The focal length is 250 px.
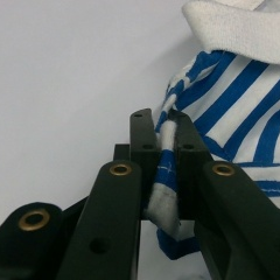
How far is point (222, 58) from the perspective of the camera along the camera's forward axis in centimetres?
14.0

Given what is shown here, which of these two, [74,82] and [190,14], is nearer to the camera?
[190,14]

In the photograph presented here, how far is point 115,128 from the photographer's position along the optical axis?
0.160 metres

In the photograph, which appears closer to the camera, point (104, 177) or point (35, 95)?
point (104, 177)

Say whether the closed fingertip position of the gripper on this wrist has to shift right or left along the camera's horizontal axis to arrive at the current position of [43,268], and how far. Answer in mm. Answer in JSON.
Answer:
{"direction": "left", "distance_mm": 29}

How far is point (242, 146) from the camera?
0.137m

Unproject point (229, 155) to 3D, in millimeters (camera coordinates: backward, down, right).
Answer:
(-139, 9, 49)

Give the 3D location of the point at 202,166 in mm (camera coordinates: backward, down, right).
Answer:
(-77, 8, 19)

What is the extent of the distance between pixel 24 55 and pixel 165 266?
19.4 centimetres

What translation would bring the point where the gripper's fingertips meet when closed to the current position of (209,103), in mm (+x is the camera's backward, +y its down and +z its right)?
(-29, -22, 29)

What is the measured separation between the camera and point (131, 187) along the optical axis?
0.225 ft

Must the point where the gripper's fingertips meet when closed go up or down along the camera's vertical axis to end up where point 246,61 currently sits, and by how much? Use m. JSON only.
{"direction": "up", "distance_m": 0.047}

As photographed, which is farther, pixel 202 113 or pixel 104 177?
pixel 202 113

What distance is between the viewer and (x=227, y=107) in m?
0.140

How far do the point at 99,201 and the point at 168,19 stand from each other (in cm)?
19.2

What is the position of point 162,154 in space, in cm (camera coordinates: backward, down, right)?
(-9.0, 0.5, 0.8)

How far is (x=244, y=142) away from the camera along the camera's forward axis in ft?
0.451

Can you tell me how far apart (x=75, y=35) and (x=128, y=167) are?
0.586ft

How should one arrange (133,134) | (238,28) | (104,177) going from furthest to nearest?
(238,28)
(133,134)
(104,177)

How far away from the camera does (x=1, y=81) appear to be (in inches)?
7.82

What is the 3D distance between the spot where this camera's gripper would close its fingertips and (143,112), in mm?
16

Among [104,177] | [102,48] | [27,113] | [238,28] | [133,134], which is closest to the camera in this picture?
[104,177]

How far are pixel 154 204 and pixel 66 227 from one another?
30 mm

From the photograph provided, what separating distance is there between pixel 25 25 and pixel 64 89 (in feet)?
0.331

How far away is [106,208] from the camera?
0.199 ft

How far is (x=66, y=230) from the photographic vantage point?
62 millimetres

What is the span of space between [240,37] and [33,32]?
0.597 ft
